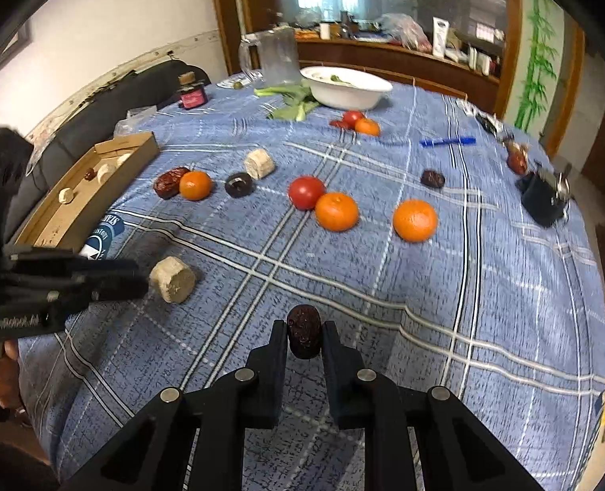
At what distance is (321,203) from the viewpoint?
186 millimetres

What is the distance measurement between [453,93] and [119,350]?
3.437 ft

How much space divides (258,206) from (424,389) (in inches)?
7.80

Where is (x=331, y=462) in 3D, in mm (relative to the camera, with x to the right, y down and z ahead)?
(16, 116, 92)

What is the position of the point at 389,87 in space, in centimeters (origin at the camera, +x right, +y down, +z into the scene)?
(14.2, -26.3, 32.2)

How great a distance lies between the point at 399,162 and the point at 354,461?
280mm

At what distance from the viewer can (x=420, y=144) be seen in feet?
0.903

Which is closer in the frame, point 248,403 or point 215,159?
point 248,403

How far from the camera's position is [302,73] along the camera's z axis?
0.325 m

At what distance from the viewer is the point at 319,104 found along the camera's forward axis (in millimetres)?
365

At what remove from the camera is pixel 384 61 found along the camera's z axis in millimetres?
680

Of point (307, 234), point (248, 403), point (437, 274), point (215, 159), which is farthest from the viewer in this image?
point (215, 159)

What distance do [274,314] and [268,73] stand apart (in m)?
0.480

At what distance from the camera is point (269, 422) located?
0.060 meters

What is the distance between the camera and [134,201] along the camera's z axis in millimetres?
252

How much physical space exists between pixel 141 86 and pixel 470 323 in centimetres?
151.8

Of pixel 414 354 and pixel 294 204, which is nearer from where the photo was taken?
pixel 414 354

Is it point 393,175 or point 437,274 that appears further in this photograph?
point 393,175

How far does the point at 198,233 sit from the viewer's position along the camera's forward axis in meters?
0.205

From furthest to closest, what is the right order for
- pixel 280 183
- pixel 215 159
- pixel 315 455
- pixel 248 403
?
pixel 215 159 > pixel 280 183 > pixel 315 455 > pixel 248 403

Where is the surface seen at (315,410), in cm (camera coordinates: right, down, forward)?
(0.7, 9.2, 11.4)

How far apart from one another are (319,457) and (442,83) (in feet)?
3.285

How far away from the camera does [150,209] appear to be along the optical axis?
23.7 centimetres
